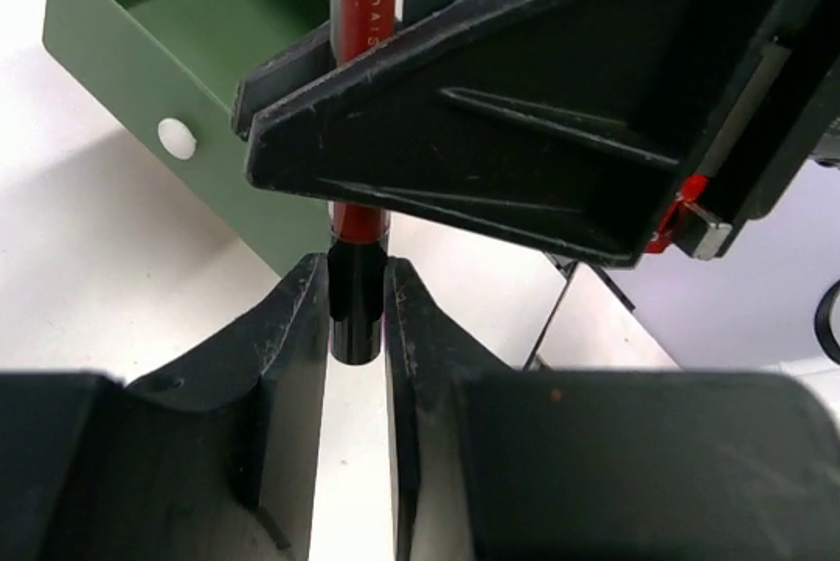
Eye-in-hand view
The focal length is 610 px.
Question: Compared with the right side of the image, does the left side show more or less of the white knob?
Answer: more

Question: If the robot grabbed at the view's centre and missed the white knob, on which side of the white knob did that attempt land, left or right?
Answer: right

